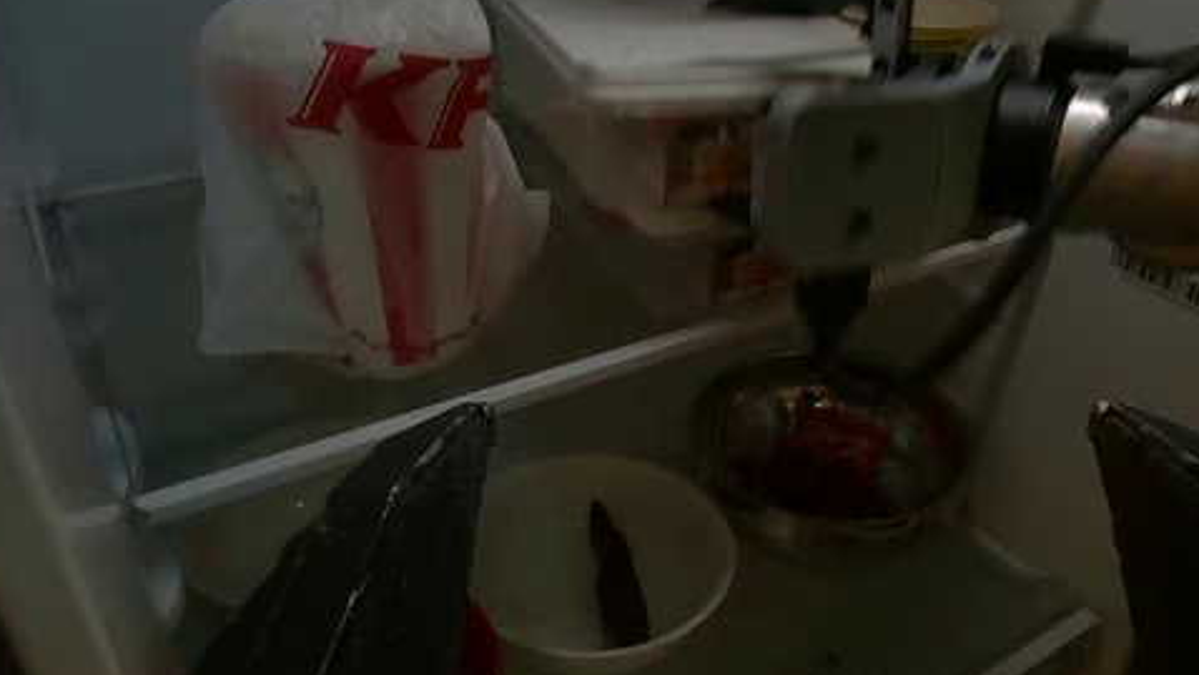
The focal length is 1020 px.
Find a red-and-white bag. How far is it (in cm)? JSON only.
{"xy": [372, 224], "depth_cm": 36.1}
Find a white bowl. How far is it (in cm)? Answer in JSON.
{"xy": [535, 570], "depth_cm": 58.3}
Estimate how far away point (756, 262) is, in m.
0.448
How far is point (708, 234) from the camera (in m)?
0.419
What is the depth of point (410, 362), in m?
0.394
